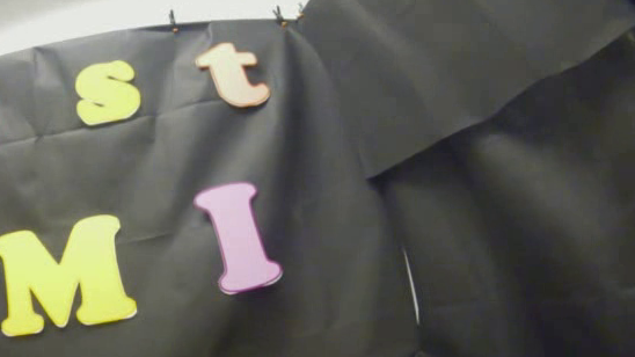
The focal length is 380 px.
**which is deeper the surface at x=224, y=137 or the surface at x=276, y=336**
The surface at x=224, y=137

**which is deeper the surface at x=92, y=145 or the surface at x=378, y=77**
The surface at x=378, y=77

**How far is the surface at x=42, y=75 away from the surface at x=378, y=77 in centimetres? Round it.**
106 centimeters

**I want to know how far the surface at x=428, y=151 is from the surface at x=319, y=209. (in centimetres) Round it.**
36 centimeters

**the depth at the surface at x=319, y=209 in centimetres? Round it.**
106 centimeters

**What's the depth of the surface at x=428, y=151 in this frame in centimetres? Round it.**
95 centimeters

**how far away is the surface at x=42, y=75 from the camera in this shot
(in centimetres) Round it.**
96 centimeters

